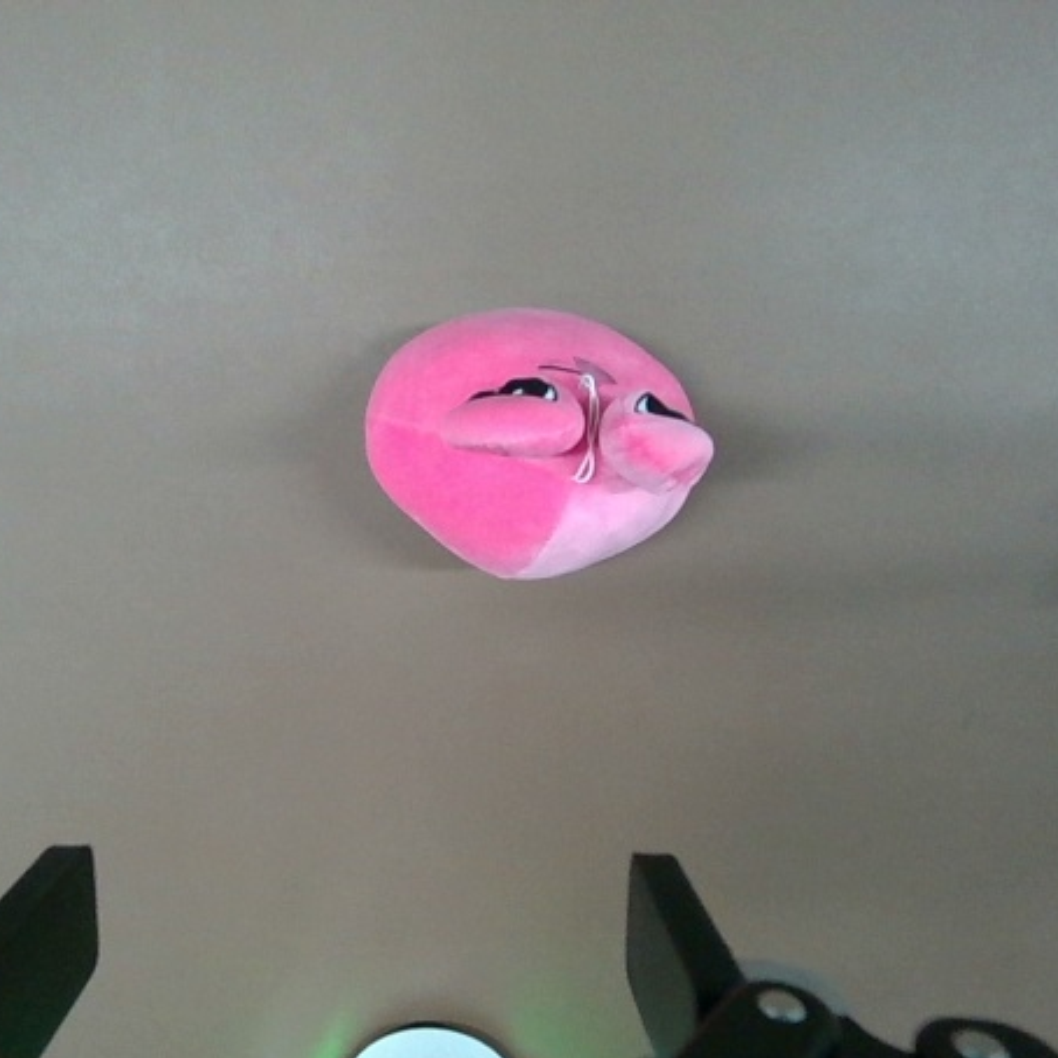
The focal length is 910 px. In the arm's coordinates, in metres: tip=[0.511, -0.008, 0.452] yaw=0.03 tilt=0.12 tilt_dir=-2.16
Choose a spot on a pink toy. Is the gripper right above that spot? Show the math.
Pink toy: at (530, 432)
Spot straight below the gripper: (450, 542)
Error right in the image ≈ 0.042 m
Error up in the image ≈ 0.077 m
Image right, in the arm's axes = (cos(yaw), sin(yaw)) = (cos(0.03), sin(0.03)) = (1.000, 0.030)
Image up, in the arm's axes = (-sin(yaw), cos(yaw)) = (-0.030, 1.000)
Move = error right × image right + error up × image up = 0.042 × (1.000, 0.030) + 0.077 × (-0.030, 1.000) = (0.040, 0.078) m
Target = tip + move = (0.511, -0.008) + (0.040, 0.078) = (0.551, 0.070) m
Length of the move = √(0.040² + 0.078²) = 0.088 m
Lined up (within 0.02 m)? 0.088 ≥ 0.02, so no
